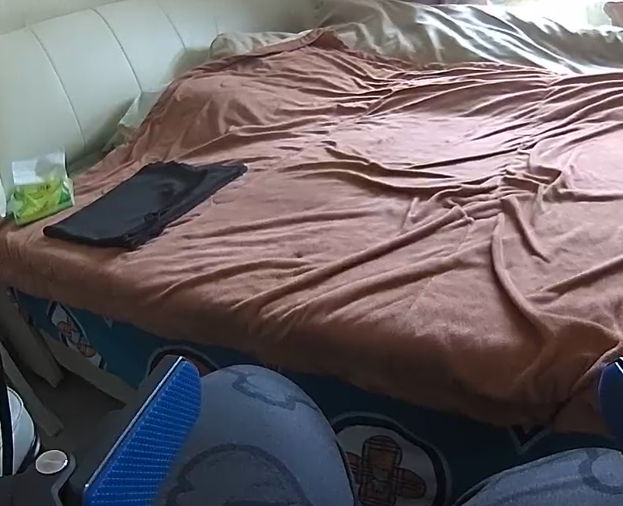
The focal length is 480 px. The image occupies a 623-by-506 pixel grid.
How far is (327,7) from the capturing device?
1.599m

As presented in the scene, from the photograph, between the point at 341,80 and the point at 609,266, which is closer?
the point at 609,266

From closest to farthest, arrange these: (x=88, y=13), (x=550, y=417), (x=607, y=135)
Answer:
(x=550, y=417)
(x=607, y=135)
(x=88, y=13)

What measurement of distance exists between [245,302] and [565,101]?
2.707ft

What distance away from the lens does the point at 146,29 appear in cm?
121.9

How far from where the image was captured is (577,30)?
1.219 meters

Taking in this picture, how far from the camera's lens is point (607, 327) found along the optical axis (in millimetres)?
347

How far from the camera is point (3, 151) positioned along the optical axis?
919mm

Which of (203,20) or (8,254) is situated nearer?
(8,254)

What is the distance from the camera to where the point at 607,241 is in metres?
0.461

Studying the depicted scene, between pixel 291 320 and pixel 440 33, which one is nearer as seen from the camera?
pixel 291 320

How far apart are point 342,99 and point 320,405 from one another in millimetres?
813

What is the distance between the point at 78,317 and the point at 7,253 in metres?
0.221

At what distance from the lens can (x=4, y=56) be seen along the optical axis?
89.9 centimetres

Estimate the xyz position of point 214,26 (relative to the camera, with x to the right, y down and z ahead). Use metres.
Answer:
(-0.331, -0.706, 1.425)

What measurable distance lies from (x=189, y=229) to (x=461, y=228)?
0.366 metres

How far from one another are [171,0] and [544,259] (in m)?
1.324

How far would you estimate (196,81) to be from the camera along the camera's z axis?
3.690ft

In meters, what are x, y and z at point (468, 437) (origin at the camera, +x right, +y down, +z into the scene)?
(0.142, 0.177, 0.425)

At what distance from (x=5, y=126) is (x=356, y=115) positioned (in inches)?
32.15

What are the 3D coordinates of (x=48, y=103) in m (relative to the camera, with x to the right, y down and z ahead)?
(-0.632, -0.331, 0.996)

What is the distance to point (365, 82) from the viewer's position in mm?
1246

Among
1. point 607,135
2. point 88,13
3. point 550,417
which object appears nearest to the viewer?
point 550,417
